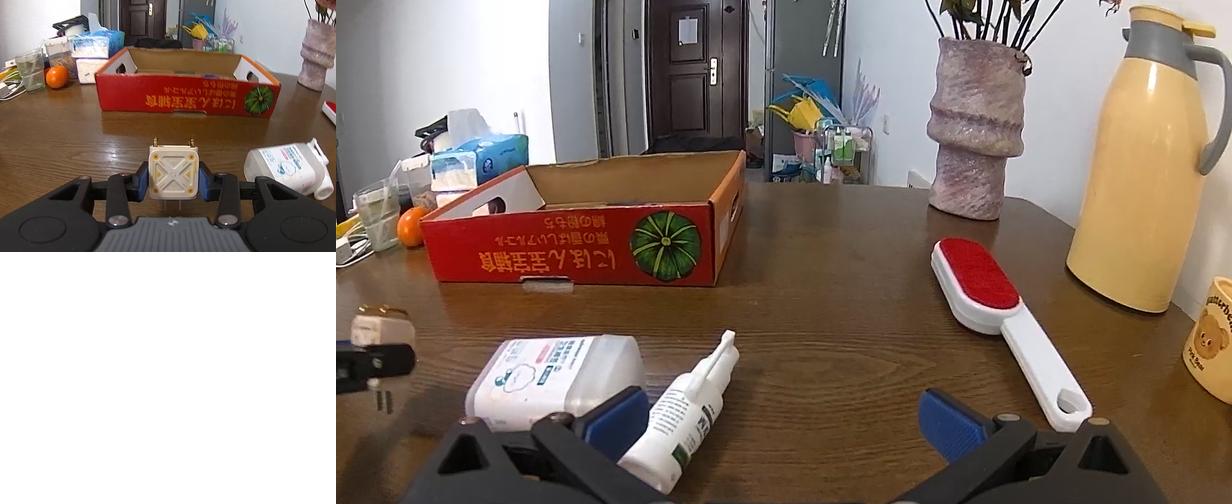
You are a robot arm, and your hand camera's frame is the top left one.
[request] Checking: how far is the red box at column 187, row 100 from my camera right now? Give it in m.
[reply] It's 0.314 meters away.
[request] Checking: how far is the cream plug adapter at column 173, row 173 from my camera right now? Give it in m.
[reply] It's 0.124 meters away.
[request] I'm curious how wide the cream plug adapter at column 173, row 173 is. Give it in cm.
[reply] About 3.4 centimeters.
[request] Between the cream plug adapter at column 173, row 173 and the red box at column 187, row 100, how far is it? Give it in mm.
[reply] They're about 203 millimeters apart.
